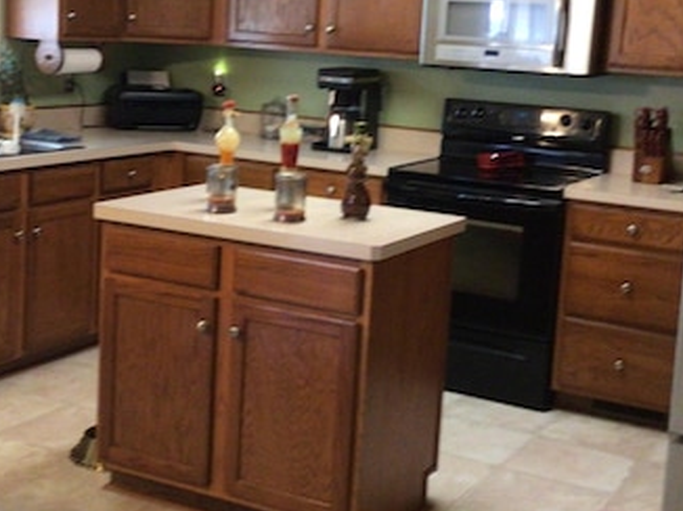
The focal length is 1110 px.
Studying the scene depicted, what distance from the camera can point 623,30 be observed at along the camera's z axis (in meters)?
4.52

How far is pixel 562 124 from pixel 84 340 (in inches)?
90.6

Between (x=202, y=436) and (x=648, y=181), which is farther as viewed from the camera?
(x=648, y=181)

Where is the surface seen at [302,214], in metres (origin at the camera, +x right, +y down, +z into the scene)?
(-0.11, -0.12, 3.19)

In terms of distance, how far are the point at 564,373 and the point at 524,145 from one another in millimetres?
1087

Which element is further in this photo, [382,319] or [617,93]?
[617,93]

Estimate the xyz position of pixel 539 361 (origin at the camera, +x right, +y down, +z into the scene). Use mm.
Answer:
(783, 418, 4484)

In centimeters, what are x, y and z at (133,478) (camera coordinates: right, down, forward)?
(-65, 69, 346)

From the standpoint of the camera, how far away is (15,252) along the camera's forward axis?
435cm

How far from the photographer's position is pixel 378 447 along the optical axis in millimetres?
3124

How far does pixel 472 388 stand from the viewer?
464 cm

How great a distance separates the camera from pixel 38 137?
4.82 metres

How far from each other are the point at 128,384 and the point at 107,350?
0.12 m

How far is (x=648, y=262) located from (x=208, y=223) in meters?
1.89

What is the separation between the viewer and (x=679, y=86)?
470 centimetres

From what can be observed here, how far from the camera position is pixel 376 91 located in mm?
5276

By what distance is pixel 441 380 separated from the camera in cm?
348

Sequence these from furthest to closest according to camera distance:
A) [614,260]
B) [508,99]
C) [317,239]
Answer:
1. [508,99]
2. [614,260]
3. [317,239]

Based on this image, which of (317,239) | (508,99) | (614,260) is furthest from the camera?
(508,99)

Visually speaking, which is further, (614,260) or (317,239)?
(614,260)

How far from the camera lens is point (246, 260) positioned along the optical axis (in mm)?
3101

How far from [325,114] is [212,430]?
262cm

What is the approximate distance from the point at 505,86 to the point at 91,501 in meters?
2.73
